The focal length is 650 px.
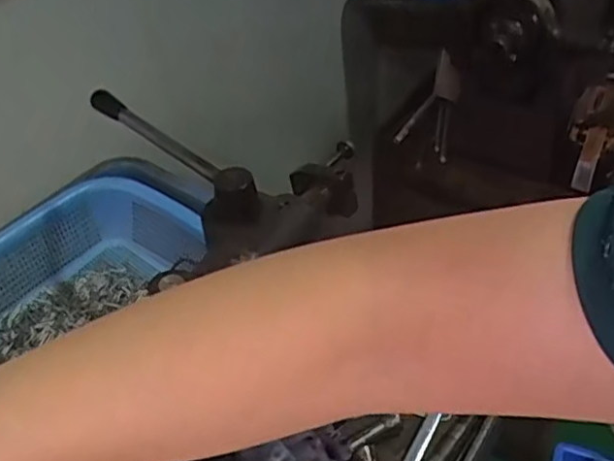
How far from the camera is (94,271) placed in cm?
76.5

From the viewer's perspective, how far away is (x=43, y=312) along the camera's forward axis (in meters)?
0.706

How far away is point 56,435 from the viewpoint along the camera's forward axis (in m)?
0.221

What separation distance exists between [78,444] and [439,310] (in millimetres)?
133

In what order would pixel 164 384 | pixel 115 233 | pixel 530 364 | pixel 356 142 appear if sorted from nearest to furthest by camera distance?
pixel 530 364, pixel 164 384, pixel 115 233, pixel 356 142

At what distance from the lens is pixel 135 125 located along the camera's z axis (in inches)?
22.23

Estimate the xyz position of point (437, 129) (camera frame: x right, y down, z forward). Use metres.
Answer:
(0.202, -0.156, 0.999)

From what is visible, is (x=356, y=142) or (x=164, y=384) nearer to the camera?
(x=164, y=384)

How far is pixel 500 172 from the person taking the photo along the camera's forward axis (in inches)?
34.22

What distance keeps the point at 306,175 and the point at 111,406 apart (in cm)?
36.3

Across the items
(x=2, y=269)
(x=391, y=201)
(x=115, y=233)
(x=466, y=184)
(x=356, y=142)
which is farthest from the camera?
(x=356, y=142)

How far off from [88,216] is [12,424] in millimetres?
559

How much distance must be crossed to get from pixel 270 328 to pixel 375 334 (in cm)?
3.7

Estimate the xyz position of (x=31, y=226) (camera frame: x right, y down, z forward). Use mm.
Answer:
(-297, -4, 698)

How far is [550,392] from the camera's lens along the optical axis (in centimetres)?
21.1

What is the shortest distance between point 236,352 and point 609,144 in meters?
0.707

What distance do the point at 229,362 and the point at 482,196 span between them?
0.784 m

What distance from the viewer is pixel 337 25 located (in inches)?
51.75

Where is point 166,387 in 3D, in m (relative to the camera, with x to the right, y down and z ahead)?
(-0.049, 0.054, 0.224)

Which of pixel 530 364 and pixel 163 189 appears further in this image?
pixel 163 189

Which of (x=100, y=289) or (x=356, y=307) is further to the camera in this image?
(x=100, y=289)

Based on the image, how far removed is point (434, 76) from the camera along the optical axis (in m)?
1.178

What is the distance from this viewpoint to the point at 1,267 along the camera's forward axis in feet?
2.243
